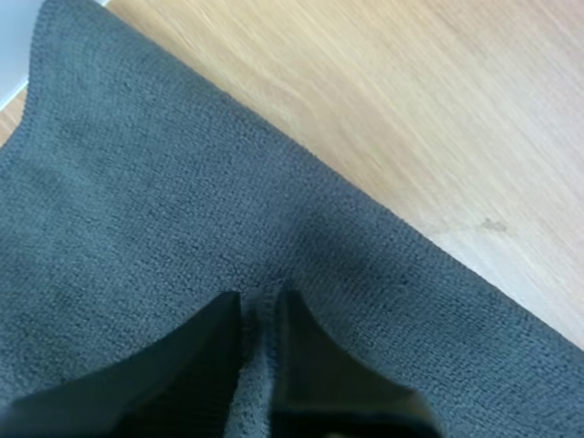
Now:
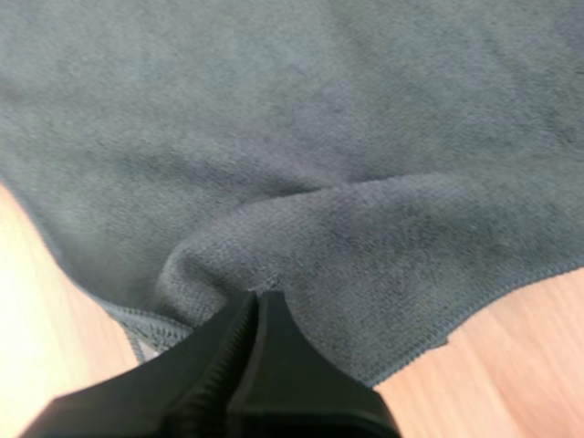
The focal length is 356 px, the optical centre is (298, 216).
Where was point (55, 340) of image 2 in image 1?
out of view
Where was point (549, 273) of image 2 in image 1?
out of view
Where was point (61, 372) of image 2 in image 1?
out of view
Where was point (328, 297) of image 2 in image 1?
out of view
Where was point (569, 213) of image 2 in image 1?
out of view
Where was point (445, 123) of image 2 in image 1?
out of view
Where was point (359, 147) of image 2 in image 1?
out of view
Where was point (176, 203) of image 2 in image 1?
out of view
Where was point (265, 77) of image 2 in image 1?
out of view
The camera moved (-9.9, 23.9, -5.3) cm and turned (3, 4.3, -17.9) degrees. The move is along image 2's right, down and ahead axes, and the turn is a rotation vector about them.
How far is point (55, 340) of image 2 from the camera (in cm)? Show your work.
Same point in image 1: out of view, so can't triangulate
Estimated depth ≈ 18.0 cm
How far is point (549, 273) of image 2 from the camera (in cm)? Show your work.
Same point in image 1: out of view, so can't triangulate
Estimated depth ≈ 17.2 cm
